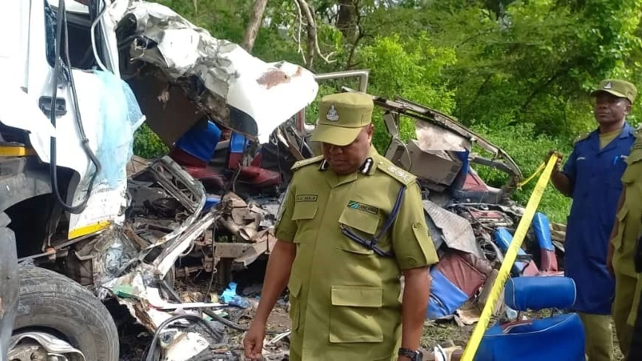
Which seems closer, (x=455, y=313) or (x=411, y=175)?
(x=411, y=175)

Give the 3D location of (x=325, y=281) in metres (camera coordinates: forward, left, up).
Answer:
(2.34, -0.02, -0.38)

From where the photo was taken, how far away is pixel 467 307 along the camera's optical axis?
5945mm

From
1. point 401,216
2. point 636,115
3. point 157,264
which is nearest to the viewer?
point 401,216

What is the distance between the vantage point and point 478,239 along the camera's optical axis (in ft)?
20.9

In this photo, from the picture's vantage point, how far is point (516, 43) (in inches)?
520

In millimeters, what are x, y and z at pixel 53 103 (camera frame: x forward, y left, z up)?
(3361, 1434, 413)

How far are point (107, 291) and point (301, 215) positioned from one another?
225 cm

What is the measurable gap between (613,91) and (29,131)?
340cm

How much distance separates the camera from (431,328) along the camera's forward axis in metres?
5.55

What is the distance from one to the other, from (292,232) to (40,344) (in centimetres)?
171

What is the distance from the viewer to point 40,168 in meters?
3.38

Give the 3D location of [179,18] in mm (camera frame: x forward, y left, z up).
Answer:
(4676, 1057, 1213)

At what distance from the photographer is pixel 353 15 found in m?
13.9

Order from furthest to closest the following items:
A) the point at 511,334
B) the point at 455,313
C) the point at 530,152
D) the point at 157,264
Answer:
the point at 530,152 > the point at 455,313 > the point at 157,264 > the point at 511,334

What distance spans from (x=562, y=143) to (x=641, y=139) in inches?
367

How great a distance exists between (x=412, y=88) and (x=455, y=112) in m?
4.17

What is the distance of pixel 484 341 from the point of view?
9.45 ft

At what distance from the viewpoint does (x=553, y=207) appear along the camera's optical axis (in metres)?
9.57

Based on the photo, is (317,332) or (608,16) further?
(608,16)

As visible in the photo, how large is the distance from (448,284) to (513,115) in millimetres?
8470

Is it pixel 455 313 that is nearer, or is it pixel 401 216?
pixel 401 216

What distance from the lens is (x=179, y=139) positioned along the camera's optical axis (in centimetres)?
608
